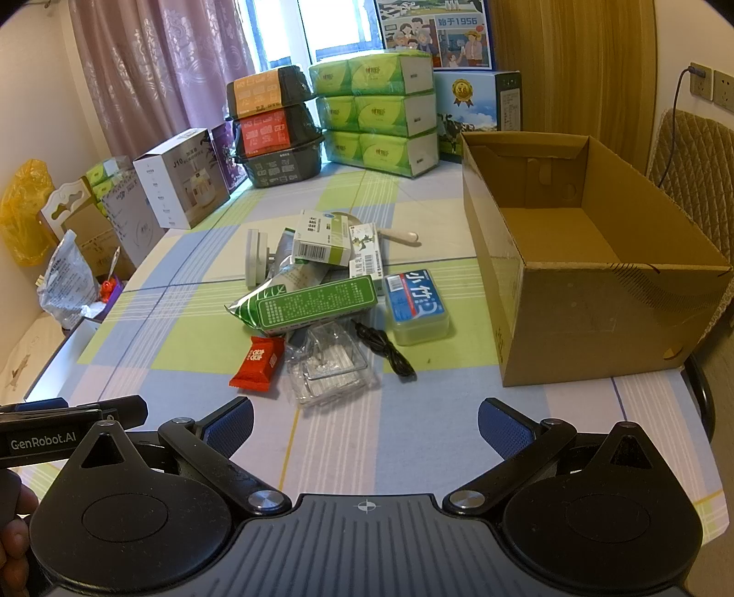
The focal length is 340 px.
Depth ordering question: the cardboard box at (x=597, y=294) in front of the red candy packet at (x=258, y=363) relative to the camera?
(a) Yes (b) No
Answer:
a
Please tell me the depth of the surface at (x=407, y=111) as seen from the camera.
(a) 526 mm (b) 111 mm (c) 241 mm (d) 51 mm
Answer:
a
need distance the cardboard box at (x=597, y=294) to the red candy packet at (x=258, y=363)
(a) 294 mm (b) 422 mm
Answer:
a
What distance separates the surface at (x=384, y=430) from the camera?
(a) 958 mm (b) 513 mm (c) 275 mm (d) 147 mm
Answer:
c
